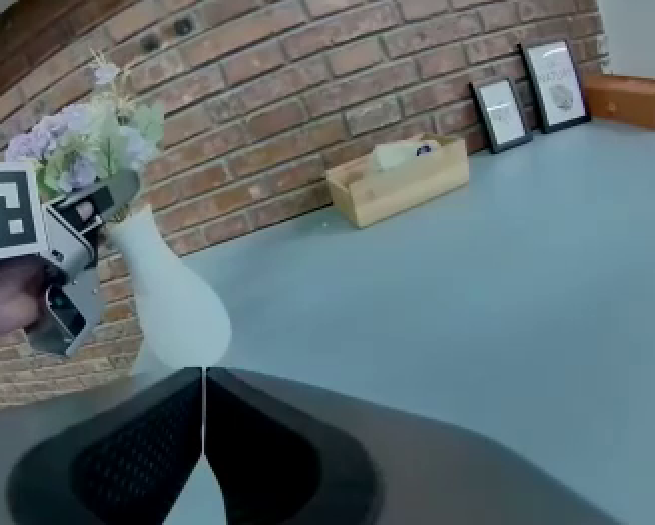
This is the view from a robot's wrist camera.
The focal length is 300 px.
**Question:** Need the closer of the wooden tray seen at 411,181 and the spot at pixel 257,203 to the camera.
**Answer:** the wooden tray seen at 411,181

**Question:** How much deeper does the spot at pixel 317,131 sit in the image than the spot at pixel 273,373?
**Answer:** 9.5 inches

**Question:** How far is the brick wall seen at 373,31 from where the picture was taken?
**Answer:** 20.0 inches

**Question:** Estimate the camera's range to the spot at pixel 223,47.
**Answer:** 17.6 inches

